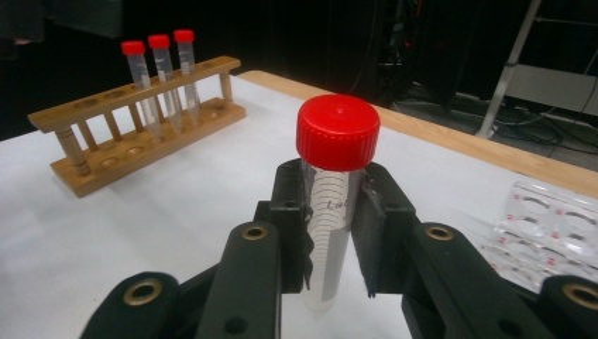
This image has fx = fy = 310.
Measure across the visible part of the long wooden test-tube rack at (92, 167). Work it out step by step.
Real span ~ 21.5 cm
Opposite edges: (65, 152), (231, 102)
Span in pixels = sqrt((231 - 65)**2 + (152 - 102)**2) = 173 px
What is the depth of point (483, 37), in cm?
175.3
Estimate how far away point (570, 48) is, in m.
1.45
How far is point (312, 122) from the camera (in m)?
0.06
